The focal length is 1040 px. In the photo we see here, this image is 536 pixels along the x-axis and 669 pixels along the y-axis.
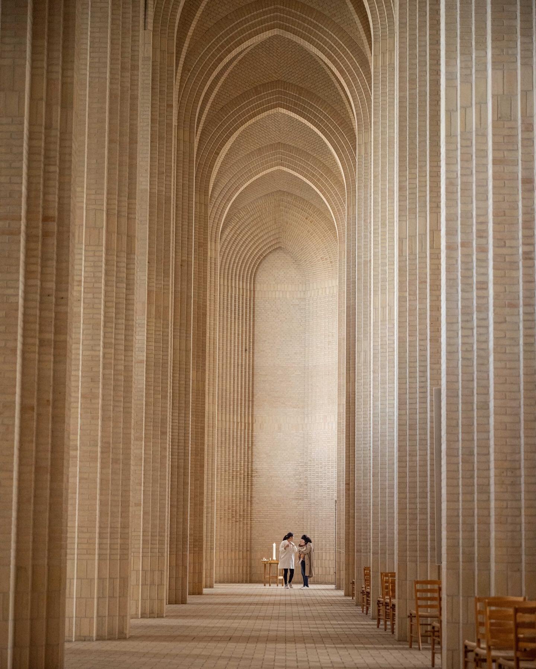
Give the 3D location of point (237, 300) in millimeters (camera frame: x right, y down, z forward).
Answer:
(-1082, -1213, 36500)

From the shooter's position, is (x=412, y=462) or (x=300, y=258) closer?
(x=412, y=462)

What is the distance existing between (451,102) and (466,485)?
3850 millimetres

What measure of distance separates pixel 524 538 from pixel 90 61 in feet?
30.6

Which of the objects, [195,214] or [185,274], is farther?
[195,214]

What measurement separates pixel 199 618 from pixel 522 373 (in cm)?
983

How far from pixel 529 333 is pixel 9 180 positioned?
514 centimetres

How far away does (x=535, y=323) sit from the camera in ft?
31.4

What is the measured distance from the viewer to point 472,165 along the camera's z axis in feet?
33.4

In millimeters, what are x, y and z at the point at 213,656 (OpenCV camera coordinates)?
(-612, 3634, 11695)

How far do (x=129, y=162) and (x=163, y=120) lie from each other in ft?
19.4

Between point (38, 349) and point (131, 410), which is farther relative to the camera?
point (131, 410)

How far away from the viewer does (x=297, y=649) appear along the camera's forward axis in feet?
41.2

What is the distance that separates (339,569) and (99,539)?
17.6 m

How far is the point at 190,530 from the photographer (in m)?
25.7

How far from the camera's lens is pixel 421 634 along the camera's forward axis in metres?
14.0

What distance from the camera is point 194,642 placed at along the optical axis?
13.3 m

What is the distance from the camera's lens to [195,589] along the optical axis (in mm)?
25562

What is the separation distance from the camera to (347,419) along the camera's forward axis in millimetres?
26672

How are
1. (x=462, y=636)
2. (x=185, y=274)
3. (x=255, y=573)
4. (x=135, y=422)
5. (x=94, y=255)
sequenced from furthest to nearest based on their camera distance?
(x=255, y=573) → (x=185, y=274) → (x=135, y=422) → (x=94, y=255) → (x=462, y=636)

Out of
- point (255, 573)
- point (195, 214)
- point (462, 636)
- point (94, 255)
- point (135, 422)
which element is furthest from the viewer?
point (255, 573)

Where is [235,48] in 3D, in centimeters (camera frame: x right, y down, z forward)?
(-79, -703, 2548)

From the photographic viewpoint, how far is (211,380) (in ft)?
105
